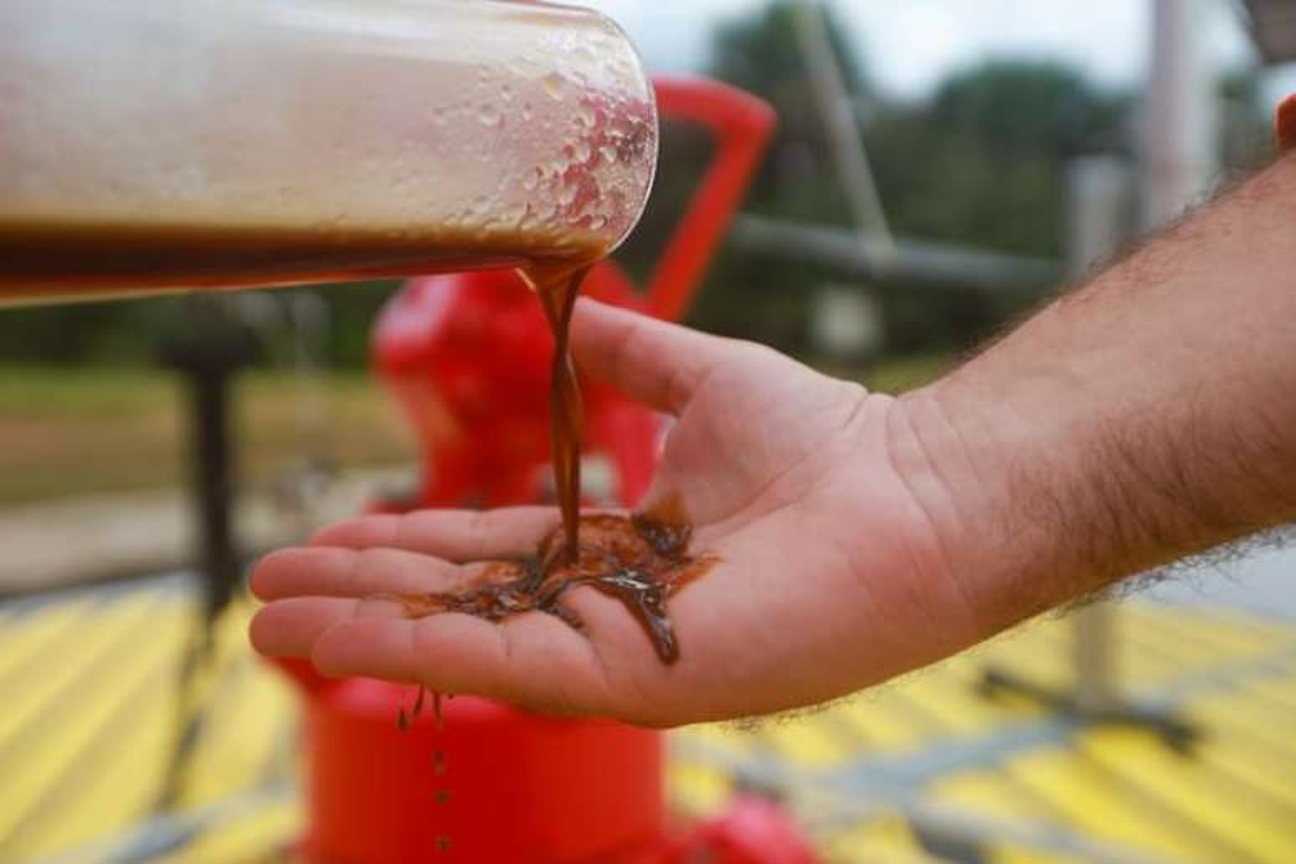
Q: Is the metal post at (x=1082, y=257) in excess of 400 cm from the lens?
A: Nope.
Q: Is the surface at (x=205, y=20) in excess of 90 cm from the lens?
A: Yep.
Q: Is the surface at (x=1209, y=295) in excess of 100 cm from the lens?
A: Yep.
